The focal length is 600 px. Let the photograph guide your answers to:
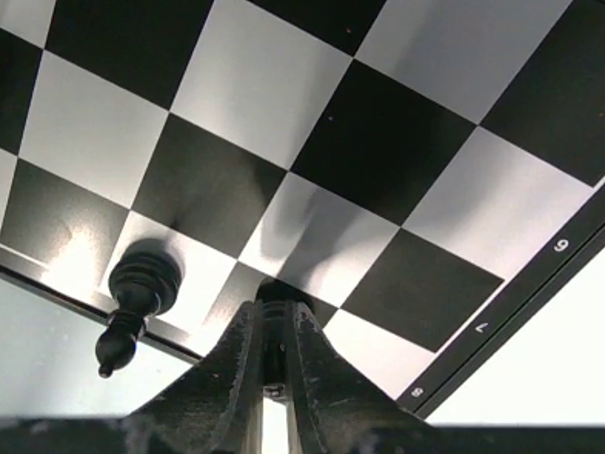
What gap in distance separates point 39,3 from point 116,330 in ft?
0.254

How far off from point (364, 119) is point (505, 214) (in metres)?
0.042

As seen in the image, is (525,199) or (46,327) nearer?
(525,199)

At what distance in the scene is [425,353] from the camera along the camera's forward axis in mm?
174

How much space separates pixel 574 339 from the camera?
17.4cm

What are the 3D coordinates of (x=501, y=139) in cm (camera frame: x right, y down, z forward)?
(4.4, -1.9, 13.6)

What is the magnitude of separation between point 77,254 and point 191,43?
7.2 centimetres

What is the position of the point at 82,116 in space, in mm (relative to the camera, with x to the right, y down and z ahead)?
(-53, -27, 145)

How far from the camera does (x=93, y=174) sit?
6.03 inches

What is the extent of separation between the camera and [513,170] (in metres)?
0.140

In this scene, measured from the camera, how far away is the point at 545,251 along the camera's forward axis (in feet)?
0.495

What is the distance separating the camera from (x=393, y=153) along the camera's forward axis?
0.462 feet

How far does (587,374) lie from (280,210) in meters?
0.108

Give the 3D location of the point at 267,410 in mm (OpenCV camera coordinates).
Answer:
(-13, 65, 210)

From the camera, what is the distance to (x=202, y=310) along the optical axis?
0.175m

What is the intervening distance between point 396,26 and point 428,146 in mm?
28

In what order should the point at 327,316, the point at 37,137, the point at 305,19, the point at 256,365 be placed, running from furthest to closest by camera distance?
the point at 327,316 > the point at 37,137 > the point at 305,19 > the point at 256,365

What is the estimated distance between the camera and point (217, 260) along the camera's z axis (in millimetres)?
164

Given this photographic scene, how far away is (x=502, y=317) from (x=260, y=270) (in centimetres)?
6.7

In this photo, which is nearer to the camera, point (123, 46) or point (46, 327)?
point (123, 46)

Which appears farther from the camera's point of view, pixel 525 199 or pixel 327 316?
pixel 327 316

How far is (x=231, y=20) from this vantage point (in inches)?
5.06

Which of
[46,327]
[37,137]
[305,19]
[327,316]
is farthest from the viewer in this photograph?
[46,327]
